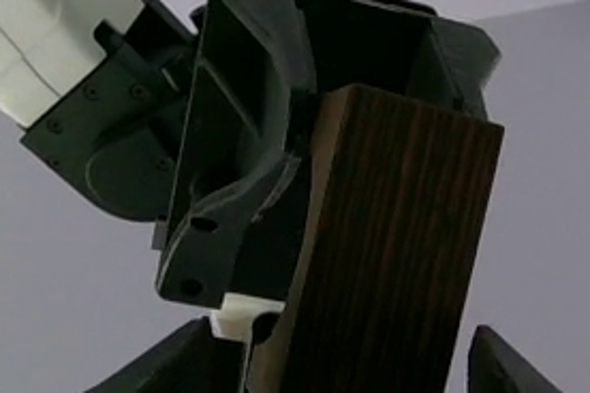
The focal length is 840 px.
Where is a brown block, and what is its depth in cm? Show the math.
Position in the image: (353, 366)
Endpoints: (302, 252), (466, 293)
Span in pixels = sqrt((466 - 302)^2 + (293 - 252)^2) = 169 px
Actual span: about 2.9 cm
Depth = focal length * actual span / span in pixels = 840 * 2.9 / 169 = 14.4 cm
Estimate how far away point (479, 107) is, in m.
0.176
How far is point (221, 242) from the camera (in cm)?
23.3
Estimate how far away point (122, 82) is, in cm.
31.0
